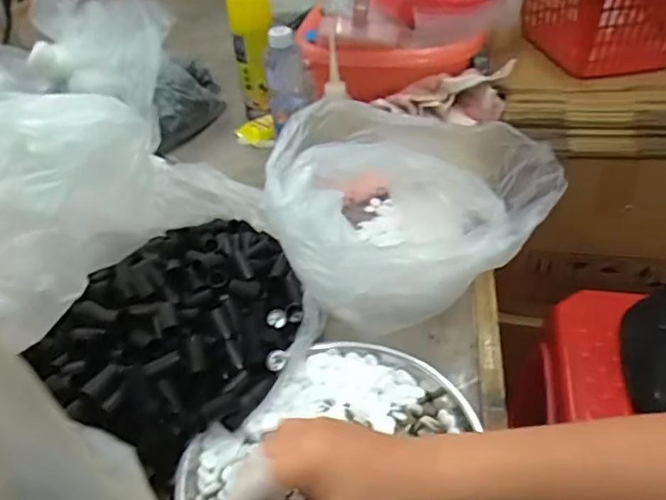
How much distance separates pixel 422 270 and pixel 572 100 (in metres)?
0.414

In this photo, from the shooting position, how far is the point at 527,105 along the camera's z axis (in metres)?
0.758

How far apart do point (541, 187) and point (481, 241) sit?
0.263 feet

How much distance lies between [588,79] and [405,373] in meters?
0.527

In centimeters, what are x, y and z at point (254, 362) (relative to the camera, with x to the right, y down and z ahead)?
(-6.6, 9.5, 48.2)

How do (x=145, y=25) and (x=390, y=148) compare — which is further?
(x=145, y=25)

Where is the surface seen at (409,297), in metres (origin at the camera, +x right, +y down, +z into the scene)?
(0.070, 0.044, 0.525)

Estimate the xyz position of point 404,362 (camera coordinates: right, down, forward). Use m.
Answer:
(0.063, 0.100, 0.504)

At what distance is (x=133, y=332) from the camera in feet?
1.612

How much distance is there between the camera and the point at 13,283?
1.122ft

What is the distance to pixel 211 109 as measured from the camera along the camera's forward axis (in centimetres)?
94.4

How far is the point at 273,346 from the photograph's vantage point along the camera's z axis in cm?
49.3

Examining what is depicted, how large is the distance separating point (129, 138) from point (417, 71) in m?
0.479

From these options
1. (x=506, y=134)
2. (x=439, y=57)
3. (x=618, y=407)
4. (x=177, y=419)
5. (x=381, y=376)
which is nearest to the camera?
(x=177, y=419)

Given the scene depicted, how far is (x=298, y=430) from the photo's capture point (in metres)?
0.331

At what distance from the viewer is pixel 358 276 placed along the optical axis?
505 mm

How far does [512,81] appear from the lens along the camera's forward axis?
2.518 ft

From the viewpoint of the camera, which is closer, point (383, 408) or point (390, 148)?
point (383, 408)

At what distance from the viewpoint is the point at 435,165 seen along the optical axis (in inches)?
23.39

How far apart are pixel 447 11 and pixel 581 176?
0.940 feet

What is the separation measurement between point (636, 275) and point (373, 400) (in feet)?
1.973

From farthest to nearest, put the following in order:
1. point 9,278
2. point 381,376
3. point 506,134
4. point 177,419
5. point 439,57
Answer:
point 439,57 > point 506,134 > point 381,376 > point 177,419 > point 9,278

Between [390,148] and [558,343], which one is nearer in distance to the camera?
[390,148]
